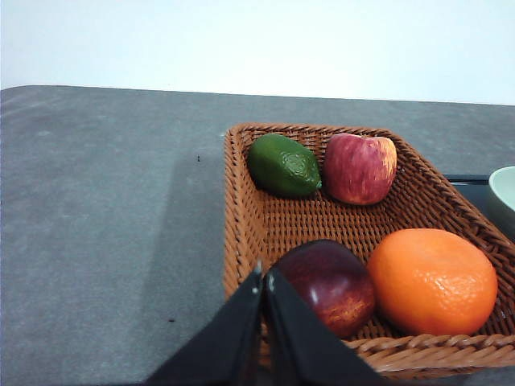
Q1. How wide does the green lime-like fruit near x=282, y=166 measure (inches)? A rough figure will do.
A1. 2 in

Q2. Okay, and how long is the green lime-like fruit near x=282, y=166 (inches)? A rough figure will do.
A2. 3 in

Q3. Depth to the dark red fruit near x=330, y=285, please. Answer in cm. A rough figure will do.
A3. 20 cm

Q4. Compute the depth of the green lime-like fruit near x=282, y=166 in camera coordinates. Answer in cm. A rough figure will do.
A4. 35 cm

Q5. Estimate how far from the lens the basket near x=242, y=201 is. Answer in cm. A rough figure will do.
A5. 27 cm

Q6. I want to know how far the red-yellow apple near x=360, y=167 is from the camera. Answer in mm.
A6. 338 mm

